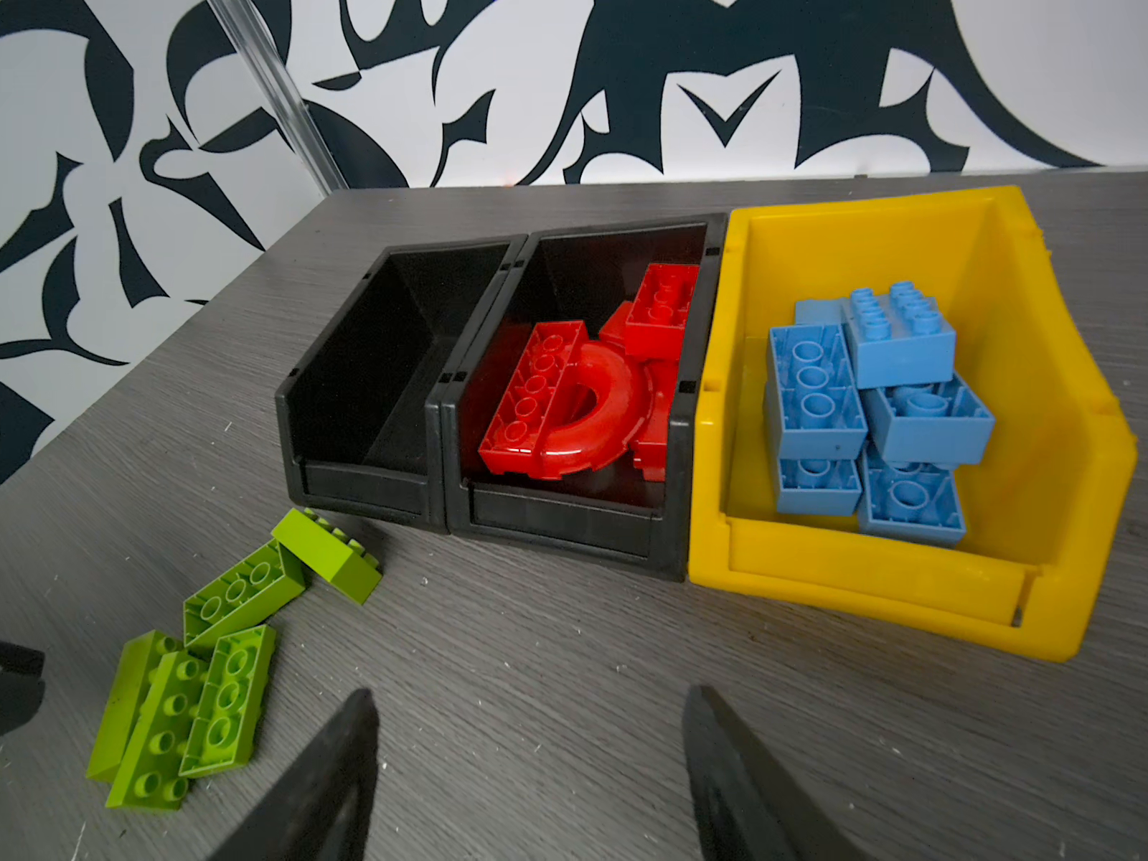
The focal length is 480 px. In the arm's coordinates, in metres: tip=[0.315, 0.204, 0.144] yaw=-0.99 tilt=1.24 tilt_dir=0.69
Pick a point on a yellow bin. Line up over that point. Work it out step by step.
Yellow bin: pixel (1069, 447)
Going straight down, the gripper lands at: (638, 810)
Offset right in the picture ≈ 0.157 m
Offset up in the picture ≈ 0.070 m
Picture right, in the arm's axes = (cos(yaw), sin(yaw)) = (cos(-0.99), sin(-0.99)) = (0.549, -0.836)
Picture up, in the arm's axes = (-sin(yaw), cos(yaw)) = (0.836, 0.549)
Move = offset right × picture right + offset up × picture up = 0.157 × (0.549, -0.836) + 0.070 × (0.836, 0.549) = (0.145, -0.093) m
New position = tip + move = (0.315, 0.204) + (0.145, -0.093) = (0.460, 0.111) m
Distance to move = √(0.145² + (-0.093)²) = 0.172 m
Lined up to begin with (within 0.02 m)? 0.172 ≥ 0.02, so no
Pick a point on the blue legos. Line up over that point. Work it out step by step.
Blue legos: pixel (931, 440)
Going straight down, the gripper lands at: (638, 810)
Offset right in the picture ≈ 0.137 m
Offset up in the picture ≈ 0.096 m
Picture right, in the arm's axes = (cos(yaw), sin(yaw)) = (cos(-0.99), sin(-0.99)) = (0.549, -0.836)
Picture up, in the arm's axes = (-sin(yaw), cos(yaw)) = (0.836, 0.549)
Move = offset right × picture right + offset up × picture up = 0.137 × (0.549, -0.836) + 0.096 × (0.836, 0.549) = (0.155, -0.062) m
New position = tip + move = (0.315, 0.204) + (0.155, -0.062) = (0.470, 0.142) m
Distance to move = √(0.155² + (-0.062)²) = 0.167 m
Lined up to begin with (within 0.02 m)? 0.167 ≥ 0.02, so no
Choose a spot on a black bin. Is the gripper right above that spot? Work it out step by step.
Black bin: pixel (361, 485)
Going straight down, the gripper lands at: (638, 810)
Offset right in the picture ≈ -0.130 m
Offset up in the picture ≈ 0.144 m
Picture right, in the arm's axes = (cos(yaw), sin(yaw)) = (cos(-0.99), sin(-0.99)) = (0.549, -0.836)
Picture up, in the arm's axes = (-sin(yaw), cos(yaw)) = (0.836, 0.549)
Move = offset right × picture right + offset up × picture up = -0.130 × (0.549, -0.836) + 0.144 × (0.836, 0.549) = (0.049, 0.188) m
New position = tip + move = (0.315, 0.204) + (0.049, 0.188) = (0.364, 0.392) m
Distance to move = √(0.049² + 0.188²) = 0.194 m
Lined up (within 0.02 m)? 0.194 ≥ 0.02, so no
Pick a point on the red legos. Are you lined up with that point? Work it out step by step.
Red legos: pixel (569, 402)
Going straight down, the gripper lands at: (638, 810)
Offset right in the picture ≈ -0.005 m
Offset up in the picture ≈ 0.169 m
Picture right, in the arm's axes = (cos(yaw), sin(yaw)) = (cos(-0.99), sin(-0.99)) = (0.549, -0.836)
Picture up, in the arm's axes = (-sin(yaw), cos(yaw)) = (0.836, 0.549)
Move = offset right × picture right + offset up × picture up = -0.005 × (0.549, -0.836) + 0.169 × (0.836, 0.549) = (0.139, 0.097) m
New position = tip + move = (0.315, 0.204) + (0.139, 0.097) = (0.454, 0.301) m
Distance to move = √(0.139² + 0.097²) = 0.169 m
Lined up (within 0.02 m)? 0.169 ≥ 0.02, so no
